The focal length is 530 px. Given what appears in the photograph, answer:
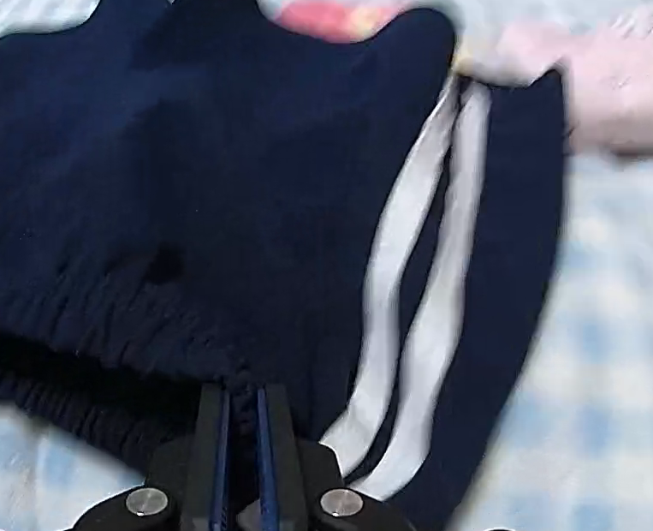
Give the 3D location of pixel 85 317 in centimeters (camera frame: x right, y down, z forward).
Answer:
(-7.3, 1.6, 14.6)

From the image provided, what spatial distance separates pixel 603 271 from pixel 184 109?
192mm

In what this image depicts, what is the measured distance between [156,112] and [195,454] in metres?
0.15

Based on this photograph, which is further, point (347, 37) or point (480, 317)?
point (347, 37)

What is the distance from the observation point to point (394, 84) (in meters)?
0.23

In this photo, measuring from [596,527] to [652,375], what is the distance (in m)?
0.07

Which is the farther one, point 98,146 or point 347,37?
point 347,37

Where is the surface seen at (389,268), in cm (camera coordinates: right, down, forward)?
(2.3, 0.1, 18.9)

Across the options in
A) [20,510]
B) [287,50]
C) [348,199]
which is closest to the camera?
[20,510]

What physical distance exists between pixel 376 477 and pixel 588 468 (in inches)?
3.21

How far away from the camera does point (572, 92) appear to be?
0.856 ft

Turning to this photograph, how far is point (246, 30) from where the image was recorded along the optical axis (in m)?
0.26

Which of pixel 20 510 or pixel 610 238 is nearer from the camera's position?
pixel 20 510

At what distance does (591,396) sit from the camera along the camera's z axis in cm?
17.9

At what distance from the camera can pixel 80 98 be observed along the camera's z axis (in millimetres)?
219

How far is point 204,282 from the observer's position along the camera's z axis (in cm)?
16.4

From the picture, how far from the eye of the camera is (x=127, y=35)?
25.0 centimetres

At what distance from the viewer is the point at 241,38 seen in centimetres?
25.3

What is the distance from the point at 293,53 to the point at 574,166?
15.5 cm

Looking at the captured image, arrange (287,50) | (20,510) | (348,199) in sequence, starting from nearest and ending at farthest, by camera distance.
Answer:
1. (20,510)
2. (348,199)
3. (287,50)

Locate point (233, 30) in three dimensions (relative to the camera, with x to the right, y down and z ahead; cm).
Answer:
(-4.6, -12.4, 25.3)

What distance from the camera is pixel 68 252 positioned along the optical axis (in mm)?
160
